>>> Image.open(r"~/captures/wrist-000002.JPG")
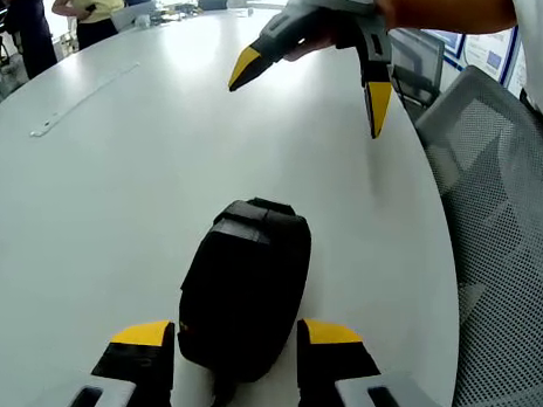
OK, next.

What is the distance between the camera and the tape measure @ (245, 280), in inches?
3.3
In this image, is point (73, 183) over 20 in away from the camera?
nope
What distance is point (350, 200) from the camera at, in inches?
9.3
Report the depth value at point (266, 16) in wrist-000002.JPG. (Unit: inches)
45.1
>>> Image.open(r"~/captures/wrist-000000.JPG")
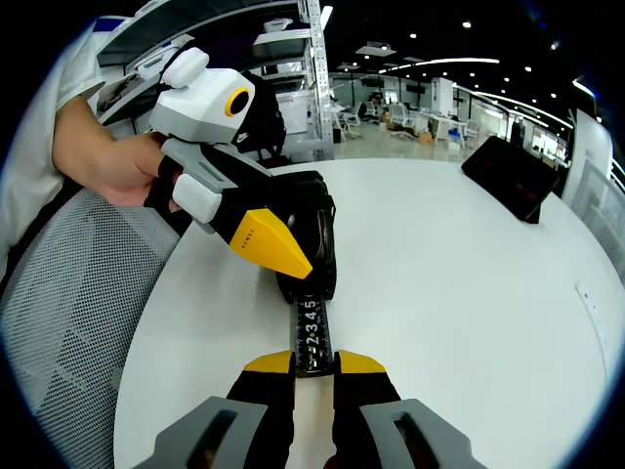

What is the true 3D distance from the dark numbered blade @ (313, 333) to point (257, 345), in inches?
2.1
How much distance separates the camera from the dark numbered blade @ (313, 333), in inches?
4.7
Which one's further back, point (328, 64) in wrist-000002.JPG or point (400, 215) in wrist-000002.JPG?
point (328, 64) in wrist-000002.JPG
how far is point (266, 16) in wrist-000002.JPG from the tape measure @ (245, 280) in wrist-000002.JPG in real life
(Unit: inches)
60.7
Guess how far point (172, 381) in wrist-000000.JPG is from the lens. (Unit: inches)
4.3
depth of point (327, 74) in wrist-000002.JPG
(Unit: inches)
18.8
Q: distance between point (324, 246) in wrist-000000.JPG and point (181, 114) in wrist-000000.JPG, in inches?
5.3
